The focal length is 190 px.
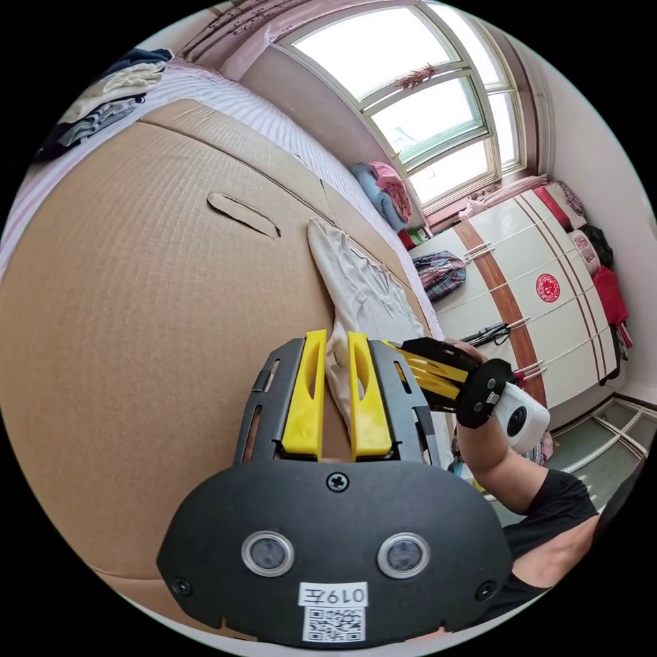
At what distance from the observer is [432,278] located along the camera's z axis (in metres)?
2.336

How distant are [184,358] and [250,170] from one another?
39.7 cm

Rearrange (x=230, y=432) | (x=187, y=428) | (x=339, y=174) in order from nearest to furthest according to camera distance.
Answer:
(x=187, y=428)
(x=230, y=432)
(x=339, y=174)

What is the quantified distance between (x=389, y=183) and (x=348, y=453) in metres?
2.085

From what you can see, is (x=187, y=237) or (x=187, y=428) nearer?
(x=187, y=428)

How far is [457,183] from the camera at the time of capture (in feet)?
7.807

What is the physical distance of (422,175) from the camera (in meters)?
2.533

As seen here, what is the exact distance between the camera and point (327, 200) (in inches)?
21.96

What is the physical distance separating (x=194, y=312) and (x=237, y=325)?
0.145ft

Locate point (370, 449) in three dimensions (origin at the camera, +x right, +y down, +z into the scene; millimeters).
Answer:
(14, 42, 62)

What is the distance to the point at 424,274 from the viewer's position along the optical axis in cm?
239.7

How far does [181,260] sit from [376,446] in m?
0.218

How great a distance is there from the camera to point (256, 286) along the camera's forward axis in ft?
0.716

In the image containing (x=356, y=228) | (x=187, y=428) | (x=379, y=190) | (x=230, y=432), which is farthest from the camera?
(x=379, y=190)

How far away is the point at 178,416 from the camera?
10.7 centimetres

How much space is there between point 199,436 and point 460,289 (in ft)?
9.775

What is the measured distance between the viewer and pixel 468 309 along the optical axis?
7.288 ft

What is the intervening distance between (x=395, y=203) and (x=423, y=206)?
1.838 m

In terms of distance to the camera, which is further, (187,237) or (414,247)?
(414,247)

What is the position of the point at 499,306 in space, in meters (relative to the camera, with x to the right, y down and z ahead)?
(2.212, -0.344, 1.941)

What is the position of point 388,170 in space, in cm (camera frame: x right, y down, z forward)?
(57.5, -163.4, 147.7)

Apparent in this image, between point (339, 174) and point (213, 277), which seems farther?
point (339, 174)

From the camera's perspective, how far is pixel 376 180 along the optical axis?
1.543 m
